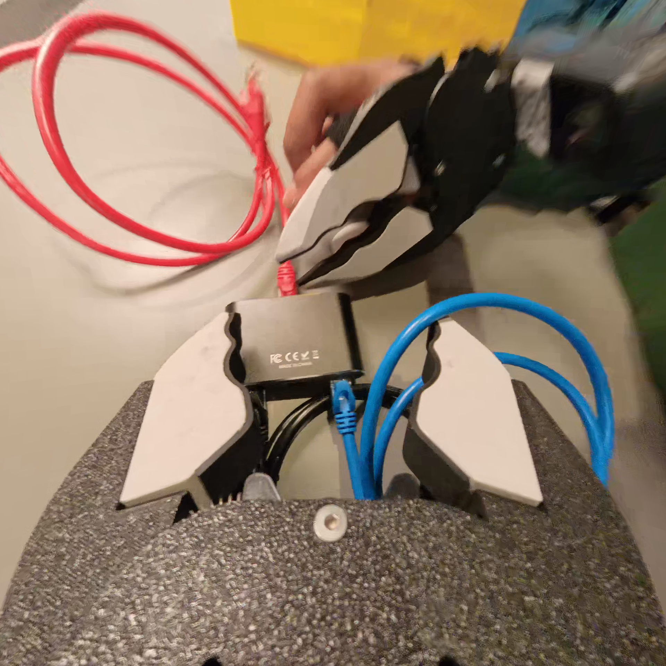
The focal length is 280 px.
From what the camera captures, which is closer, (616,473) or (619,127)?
(619,127)

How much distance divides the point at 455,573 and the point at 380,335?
15.7cm

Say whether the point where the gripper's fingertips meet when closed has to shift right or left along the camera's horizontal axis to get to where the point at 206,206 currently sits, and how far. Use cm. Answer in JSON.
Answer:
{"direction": "left", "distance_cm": 9.4}

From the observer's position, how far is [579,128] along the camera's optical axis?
0.360ft

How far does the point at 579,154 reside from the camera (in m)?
0.116

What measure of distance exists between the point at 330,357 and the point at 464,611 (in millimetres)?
118

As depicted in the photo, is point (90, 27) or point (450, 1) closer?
point (90, 27)

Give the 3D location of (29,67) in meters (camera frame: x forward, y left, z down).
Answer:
(0.229, 0.249, -0.217)

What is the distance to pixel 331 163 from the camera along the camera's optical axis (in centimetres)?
14.0

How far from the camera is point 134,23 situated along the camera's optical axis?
14.2 centimetres

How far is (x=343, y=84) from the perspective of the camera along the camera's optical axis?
0.155 m

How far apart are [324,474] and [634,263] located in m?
0.341

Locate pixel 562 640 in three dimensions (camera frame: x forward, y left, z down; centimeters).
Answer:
(3.8, -3.1, 4.2)

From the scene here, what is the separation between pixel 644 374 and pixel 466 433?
0.276 metres

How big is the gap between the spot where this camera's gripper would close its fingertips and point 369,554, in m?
0.108

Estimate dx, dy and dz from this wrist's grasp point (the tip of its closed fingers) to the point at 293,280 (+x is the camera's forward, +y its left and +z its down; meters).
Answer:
(0.036, 0.025, -0.024)

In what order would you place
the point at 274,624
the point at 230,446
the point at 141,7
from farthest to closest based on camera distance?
the point at 141,7, the point at 230,446, the point at 274,624

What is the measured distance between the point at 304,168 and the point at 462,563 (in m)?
0.181

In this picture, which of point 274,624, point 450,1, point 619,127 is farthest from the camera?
point 450,1

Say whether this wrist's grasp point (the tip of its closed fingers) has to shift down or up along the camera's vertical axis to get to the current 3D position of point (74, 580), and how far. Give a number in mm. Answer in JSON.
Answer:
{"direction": "down", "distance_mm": 51}

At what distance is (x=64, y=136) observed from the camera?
20.9 cm

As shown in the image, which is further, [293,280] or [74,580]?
[293,280]

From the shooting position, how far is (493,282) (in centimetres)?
23.9

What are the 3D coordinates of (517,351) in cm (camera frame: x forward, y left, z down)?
(21.4, -14.1, 1.4)

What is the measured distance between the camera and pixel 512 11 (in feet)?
0.857

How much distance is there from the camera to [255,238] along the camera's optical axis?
0.605 feet

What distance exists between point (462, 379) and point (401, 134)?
12.8 cm
